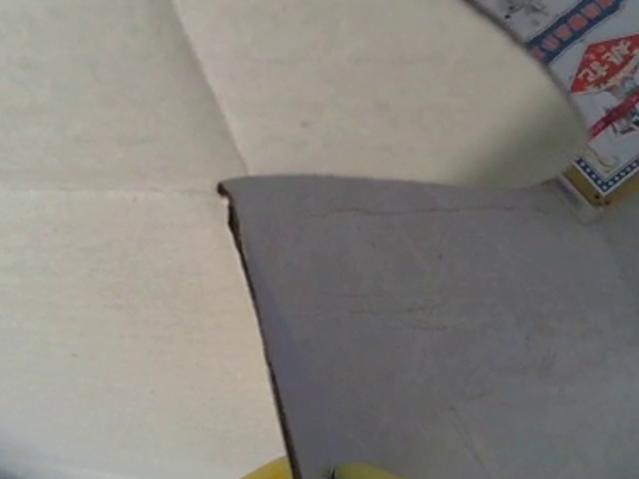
Prompt: How far off is pixel x=344, y=478 from the small patterned card pack at pixel x=607, y=43?
A) 0.111 meters B) 0.156 meters
Response: B) 0.156 meters

Prompt: Tell me how far into the scene pixel x=395, y=442 sits, measured from the camera.
A) 0.426 meters B) 0.918 meters C) 0.198 meters
Response: C) 0.198 meters

Prompt: How far would I have to move to get from pixel x=570, y=46 to pixel x=571, y=92 in a straight line, in m?
Response: 0.014 meters.

Prompt: What distance separates the small patterned card pack at pixel x=607, y=43 from the camera?
A) 0.756 meters B) 0.377 meters C) 0.188 meters
Response: C) 0.188 meters

Prompt: Next: pixel x=344, y=478 or pixel x=571, y=92, which is closer to the camera?
A) pixel x=571, y=92 B) pixel x=344, y=478
Response: B) pixel x=344, y=478

